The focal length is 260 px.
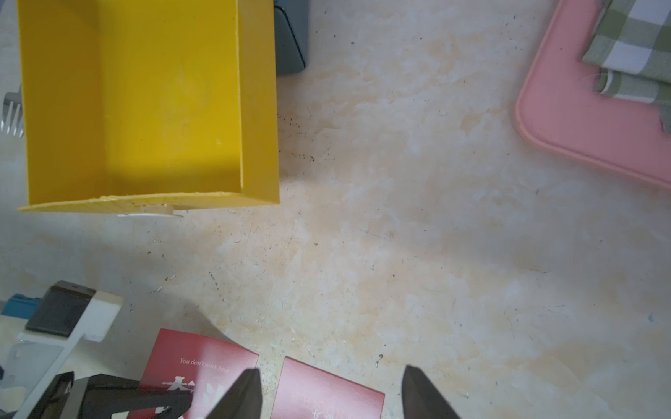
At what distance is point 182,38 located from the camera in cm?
23.1

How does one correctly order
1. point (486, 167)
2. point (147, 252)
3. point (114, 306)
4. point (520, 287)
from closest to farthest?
point (114, 306) < point (520, 287) < point (486, 167) < point (147, 252)

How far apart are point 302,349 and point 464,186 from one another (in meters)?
0.209

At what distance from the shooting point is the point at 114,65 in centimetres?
24.3

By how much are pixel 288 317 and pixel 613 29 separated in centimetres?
36.7

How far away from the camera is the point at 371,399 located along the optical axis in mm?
219

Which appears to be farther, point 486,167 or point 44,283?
point 44,283

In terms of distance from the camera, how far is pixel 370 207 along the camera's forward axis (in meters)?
0.254

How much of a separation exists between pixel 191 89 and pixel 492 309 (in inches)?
12.30

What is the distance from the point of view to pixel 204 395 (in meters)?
0.235

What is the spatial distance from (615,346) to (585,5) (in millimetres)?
272

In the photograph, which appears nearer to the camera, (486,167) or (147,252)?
(486,167)

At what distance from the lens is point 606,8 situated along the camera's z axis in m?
0.234

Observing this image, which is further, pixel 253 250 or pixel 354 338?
pixel 253 250

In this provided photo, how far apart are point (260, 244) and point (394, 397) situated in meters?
0.184

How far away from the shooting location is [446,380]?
0.210 meters

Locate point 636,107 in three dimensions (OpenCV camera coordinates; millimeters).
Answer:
(243, -76, 215)

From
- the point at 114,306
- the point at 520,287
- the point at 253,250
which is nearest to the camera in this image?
the point at 114,306

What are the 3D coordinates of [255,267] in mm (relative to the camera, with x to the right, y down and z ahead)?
(-84, 58, 266)

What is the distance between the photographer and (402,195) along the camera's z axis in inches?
9.83

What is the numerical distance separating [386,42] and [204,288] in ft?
1.031

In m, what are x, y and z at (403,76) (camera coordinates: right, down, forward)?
(0.070, -0.126, 0.274)

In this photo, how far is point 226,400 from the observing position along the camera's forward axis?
73 mm
